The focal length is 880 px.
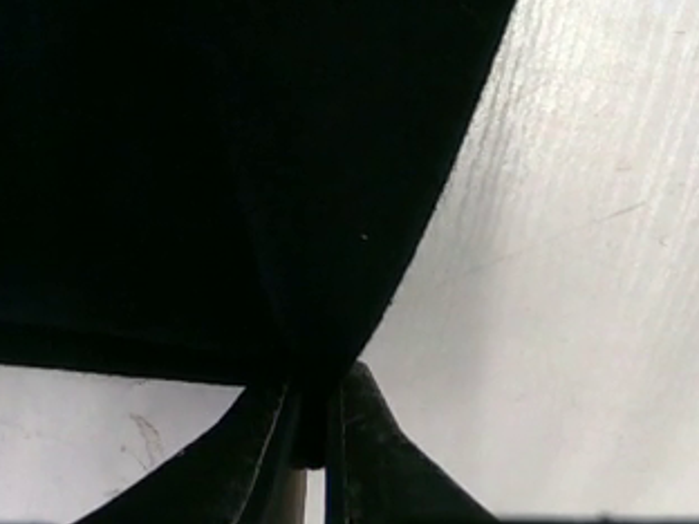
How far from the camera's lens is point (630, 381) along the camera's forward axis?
172mm

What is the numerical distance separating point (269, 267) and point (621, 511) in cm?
9.8

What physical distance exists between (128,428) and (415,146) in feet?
0.237

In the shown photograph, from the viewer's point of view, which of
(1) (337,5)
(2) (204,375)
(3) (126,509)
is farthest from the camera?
(2) (204,375)

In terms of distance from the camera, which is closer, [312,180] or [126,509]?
[126,509]

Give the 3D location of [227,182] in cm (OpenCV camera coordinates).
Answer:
(-1.9, -1.3, 13.9)

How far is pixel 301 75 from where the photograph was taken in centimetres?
13.4

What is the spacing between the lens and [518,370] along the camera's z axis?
16.6cm

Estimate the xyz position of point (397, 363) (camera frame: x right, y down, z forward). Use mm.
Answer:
(9, 19, 161)

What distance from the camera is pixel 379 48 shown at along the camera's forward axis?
0.134 metres

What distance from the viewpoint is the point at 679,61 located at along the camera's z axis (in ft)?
0.476

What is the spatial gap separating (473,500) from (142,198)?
3.03 inches

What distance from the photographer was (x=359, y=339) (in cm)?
15.2

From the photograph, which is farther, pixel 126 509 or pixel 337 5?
pixel 337 5

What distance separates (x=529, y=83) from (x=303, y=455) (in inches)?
2.74

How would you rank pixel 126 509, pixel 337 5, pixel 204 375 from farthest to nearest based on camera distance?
pixel 204 375 → pixel 337 5 → pixel 126 509

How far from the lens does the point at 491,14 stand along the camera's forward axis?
13.5cm

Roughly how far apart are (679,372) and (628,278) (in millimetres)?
26

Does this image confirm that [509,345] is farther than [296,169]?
Yes

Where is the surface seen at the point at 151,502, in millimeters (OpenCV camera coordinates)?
(-19, 24, 85)

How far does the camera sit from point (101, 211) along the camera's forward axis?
5.45 inches

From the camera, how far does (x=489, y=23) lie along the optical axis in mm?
136

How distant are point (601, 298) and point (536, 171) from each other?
1.18 inches
